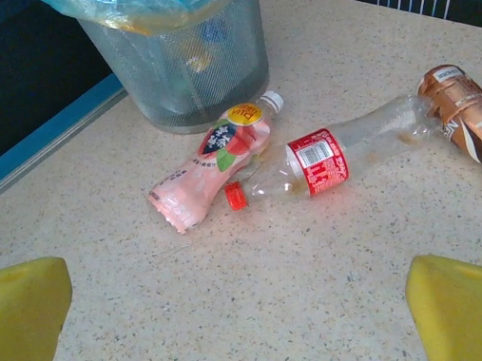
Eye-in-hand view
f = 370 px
Question: Forward gap along the tool axis between gripper tips and the brown bottle at [467, 120] in centimeters? Answer in a sentence.
Answer: Along the tool axis, the brown bottle at [467, 120] sits beyond the tool tip by 28.0 centimetres.

Question: Determine whether the pink bottle at [212, 161] is within 16 centimetres of the end-effector fingertips.
Answer: no

Question: Please say if the brown bottle at [467, 120] is on the left or right of the tool. Answer in a sentence.
Answer: The lateral correction needed for the brown bottle at [467, 120] is to the right.

Question: How far forward is the red-label bottle at [325, 161], measured from the fingertips along where the gripper points in centimeters? Answer in a sentence.
Answer: Along the tool axis, the red-label bottle at [325, 161] sits beyond the tool tip by 26.3 centimetres.

Question: By how much, and which way, is the red-label bottle at [325, 161] off to the side of the gripper in centimeters? Answer in a sentence.
Answer: To be in line with the red-label bottle at [325, 161], the fingertips should slide 9.4 centimetres to the right.

